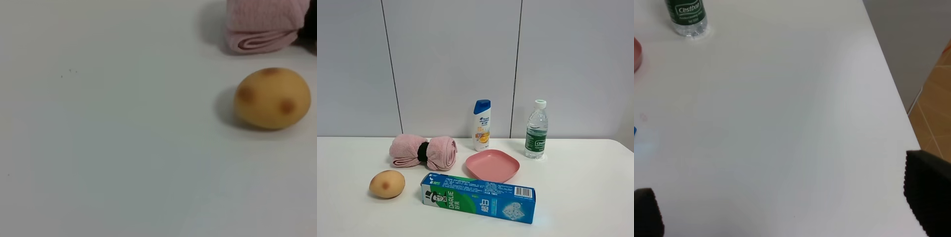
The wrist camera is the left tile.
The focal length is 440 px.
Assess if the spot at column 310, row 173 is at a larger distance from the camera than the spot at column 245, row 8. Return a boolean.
false
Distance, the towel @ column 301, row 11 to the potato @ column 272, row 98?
124 mm
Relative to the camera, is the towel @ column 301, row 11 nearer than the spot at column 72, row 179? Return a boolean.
false
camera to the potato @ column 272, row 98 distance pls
434 mm
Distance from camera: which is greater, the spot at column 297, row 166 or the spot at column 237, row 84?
the spot at column 237, row 84
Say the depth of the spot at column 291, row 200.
410 mm
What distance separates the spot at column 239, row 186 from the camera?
421 mm
